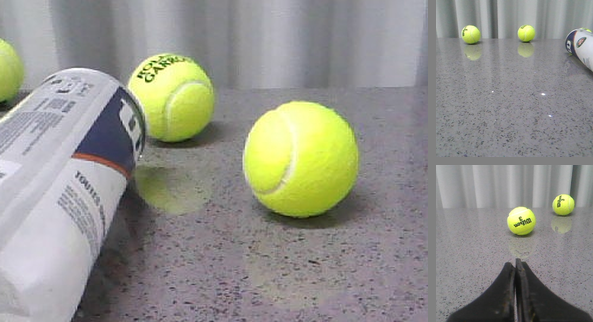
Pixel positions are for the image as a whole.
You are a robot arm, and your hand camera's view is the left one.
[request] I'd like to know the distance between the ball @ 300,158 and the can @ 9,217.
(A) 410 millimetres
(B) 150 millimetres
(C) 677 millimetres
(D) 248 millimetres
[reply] B
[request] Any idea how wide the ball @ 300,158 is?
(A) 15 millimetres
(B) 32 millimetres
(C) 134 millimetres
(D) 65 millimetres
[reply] D
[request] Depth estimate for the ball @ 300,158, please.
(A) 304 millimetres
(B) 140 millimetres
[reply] A
